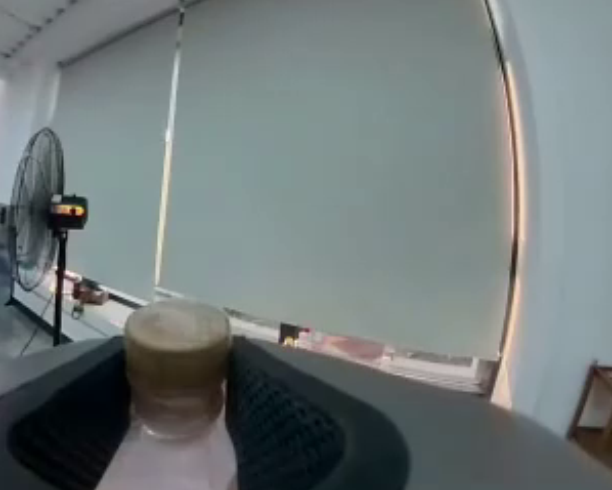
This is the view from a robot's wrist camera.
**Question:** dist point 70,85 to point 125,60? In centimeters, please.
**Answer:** My estimate is 89 cm.

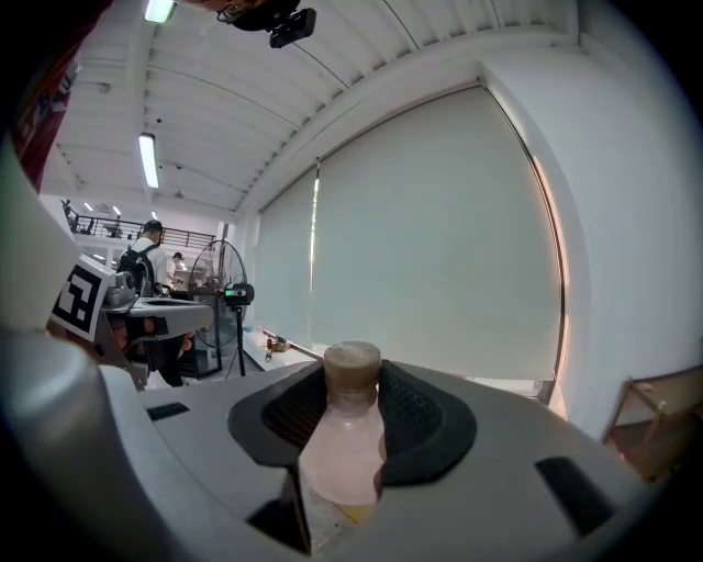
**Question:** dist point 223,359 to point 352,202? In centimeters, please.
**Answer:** My estimate is 284 cm.

